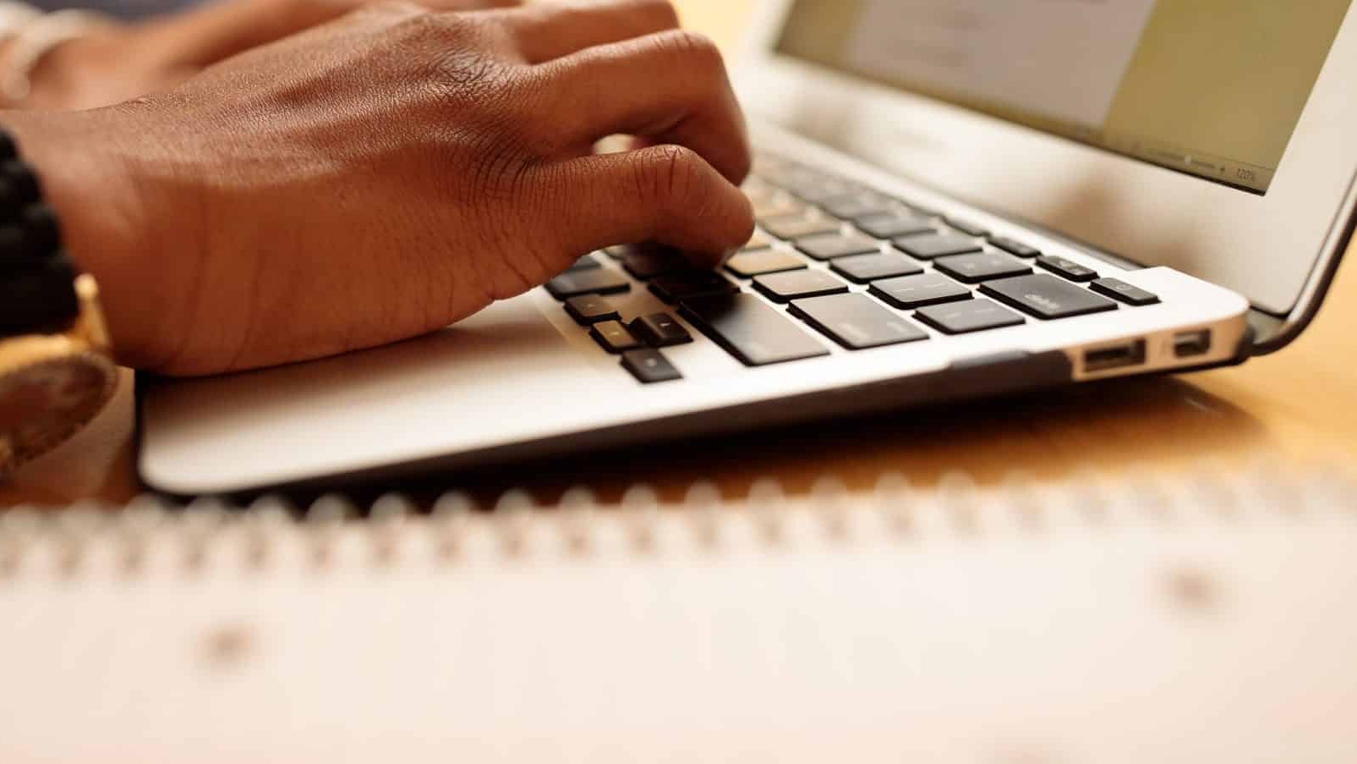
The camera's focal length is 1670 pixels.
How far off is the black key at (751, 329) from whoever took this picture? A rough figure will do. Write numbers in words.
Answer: Twenty-nine centimetres
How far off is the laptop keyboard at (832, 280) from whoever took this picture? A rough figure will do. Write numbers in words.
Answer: Thirty-two centimetres
